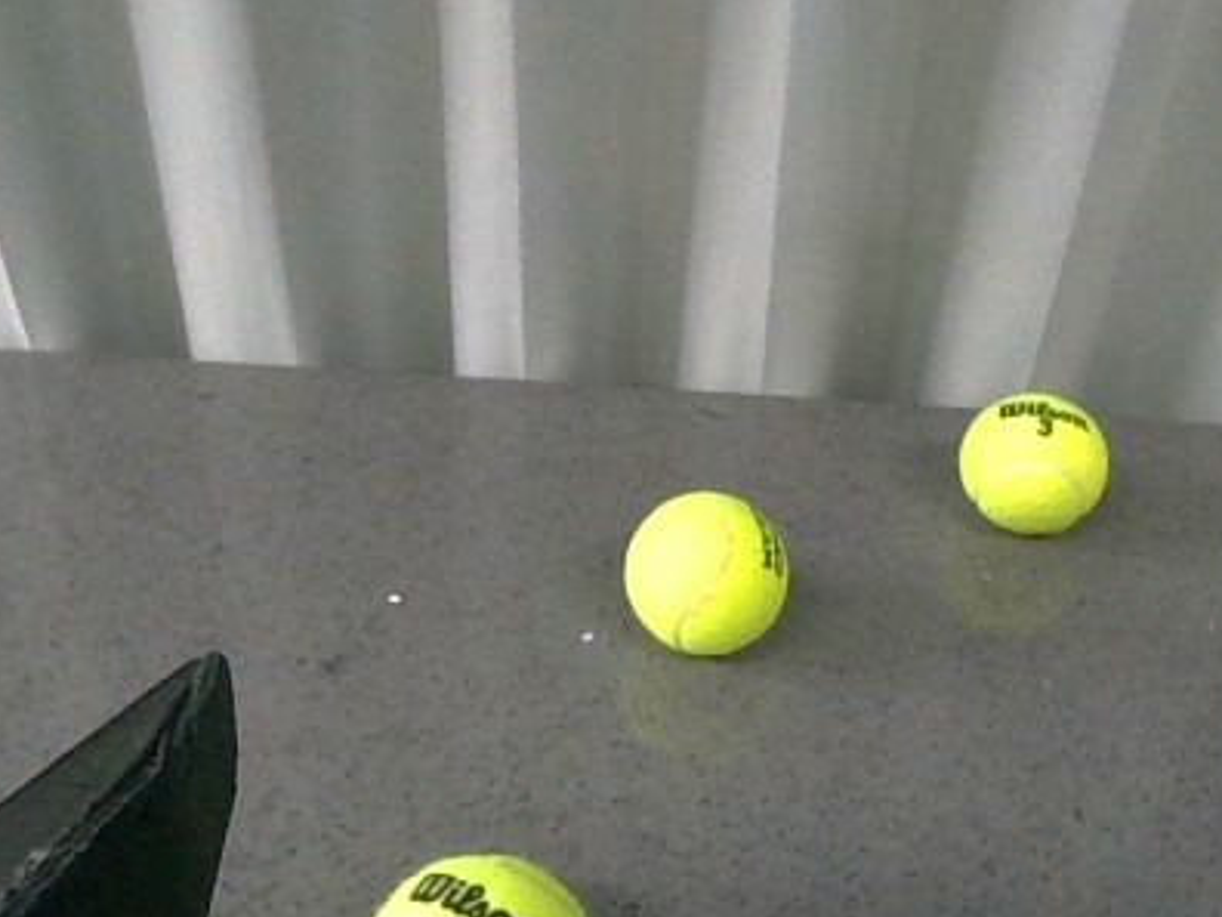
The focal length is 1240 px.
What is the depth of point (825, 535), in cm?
59.8
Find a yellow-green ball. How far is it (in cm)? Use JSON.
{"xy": [1032, 449], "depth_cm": 57.5}
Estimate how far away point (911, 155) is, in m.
0.653
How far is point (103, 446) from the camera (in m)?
0.629
